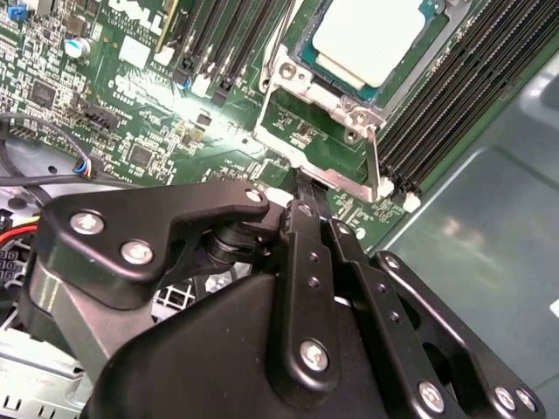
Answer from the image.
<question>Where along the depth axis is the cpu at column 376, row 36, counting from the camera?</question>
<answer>The cpu at column 376, row 36 sits about 164 mm away.</answer>
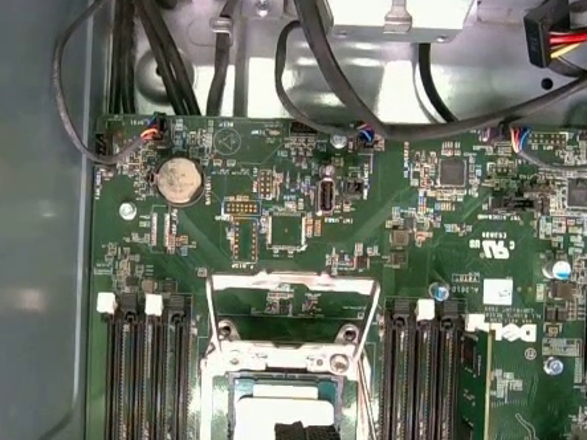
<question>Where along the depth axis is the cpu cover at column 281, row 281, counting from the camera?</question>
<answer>The cpu cover at column 281, row 281 sits about 236 mm away.</answer>
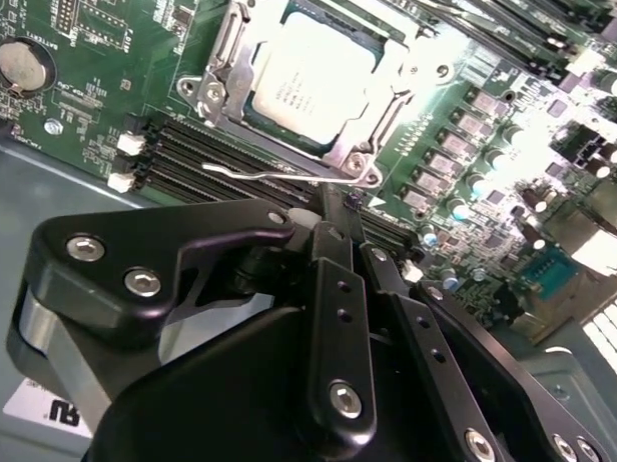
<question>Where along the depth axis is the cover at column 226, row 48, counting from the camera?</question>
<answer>The cover at column 226, row 48 sits about 159 mm away.</answer>
